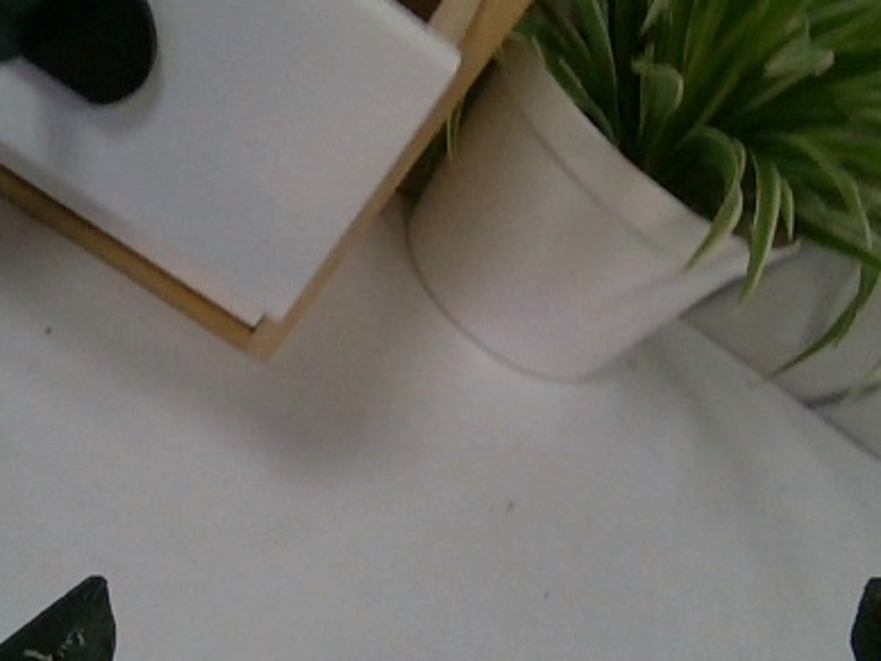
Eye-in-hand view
(1) How far in front of the end effector tip, along its axis, is the drawer located at x=235, y=114 in cm?
Solution: 12.1 cm.
(2) need to line up on the drawer located at x=235, y=114, how much each way
(Unit: cm)
Solution: Left 4.2 cm / up 2.6 cm.
(3) What's the spacing between the jaw tips and the white pot located at x=564, y=230 in cm?
Solution: 33.7 cm.
